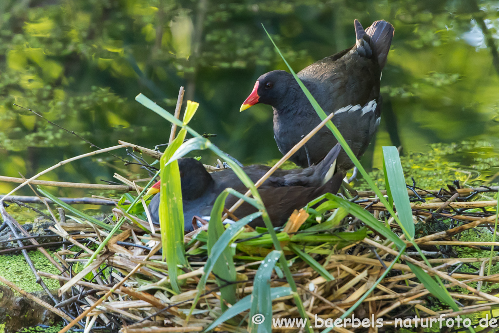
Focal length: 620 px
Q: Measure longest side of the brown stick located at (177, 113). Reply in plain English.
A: At full length, the brown stick located at (177, 113) measures close to 3.9 inches.
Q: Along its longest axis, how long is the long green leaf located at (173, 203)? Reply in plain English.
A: The true length of the long green leaf located at (173, 203), not its pixel size, is 10.2 inches.
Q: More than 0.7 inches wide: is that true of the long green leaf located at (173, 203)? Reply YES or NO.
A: YES
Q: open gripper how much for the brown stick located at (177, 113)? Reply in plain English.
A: A grasp on the brown stick located at (177, 113) requires a jaw opening of about 0.4 inches.
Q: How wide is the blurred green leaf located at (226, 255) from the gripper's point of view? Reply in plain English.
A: To grasp the blurred green leaf located at (226, 255), the gripper must open about 1.2 inches.
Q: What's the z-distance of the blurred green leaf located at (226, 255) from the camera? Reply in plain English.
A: The blurred green leaf located at (226, 255) has a depth from the camera of 33.3 inches.
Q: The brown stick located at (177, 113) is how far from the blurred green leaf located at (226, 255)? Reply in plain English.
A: Measured point to point, the blurred green leaf located at (226, 255) and the brown stick located at (177, 113) are 12.9 inches apart.
